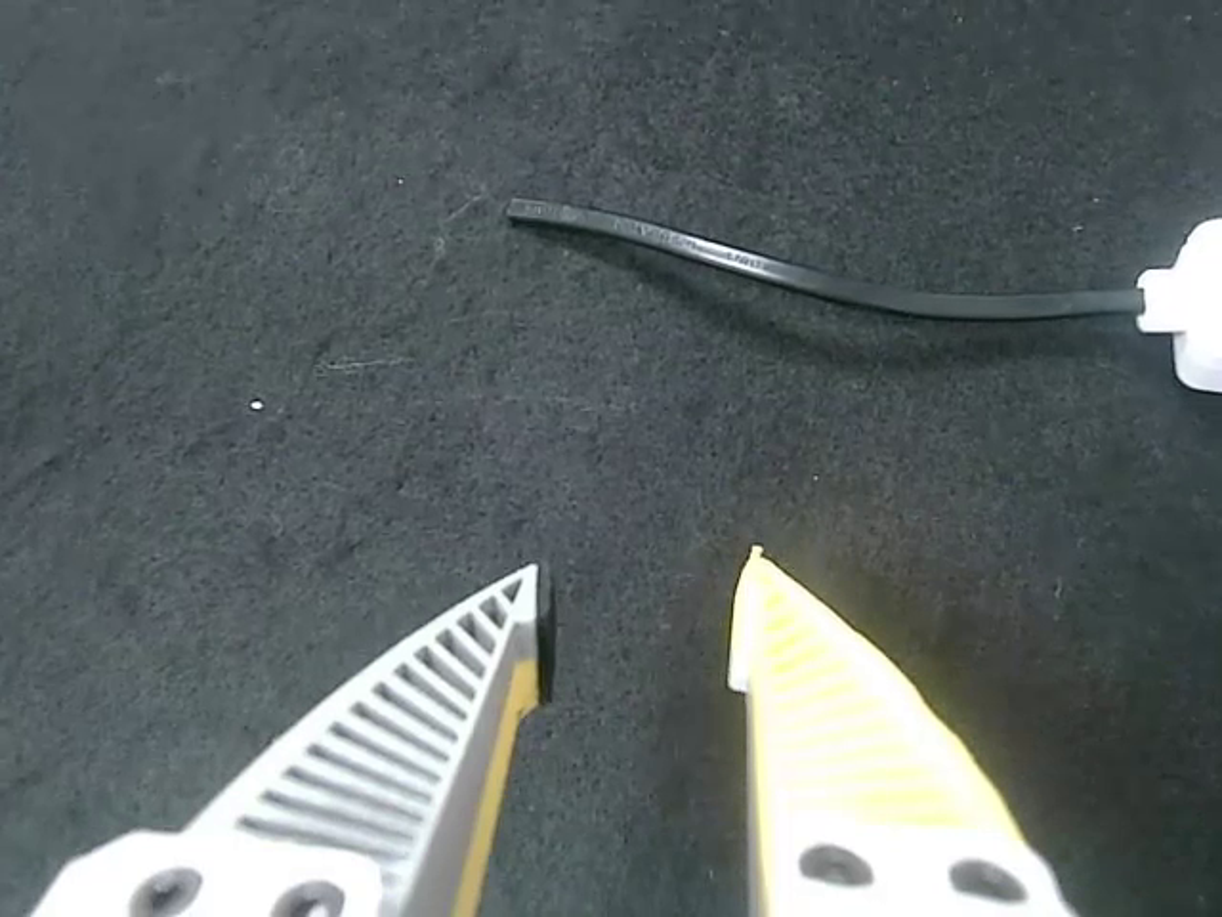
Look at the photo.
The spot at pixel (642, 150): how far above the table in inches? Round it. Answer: 0 inches
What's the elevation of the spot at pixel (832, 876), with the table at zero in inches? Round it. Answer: 3 inches
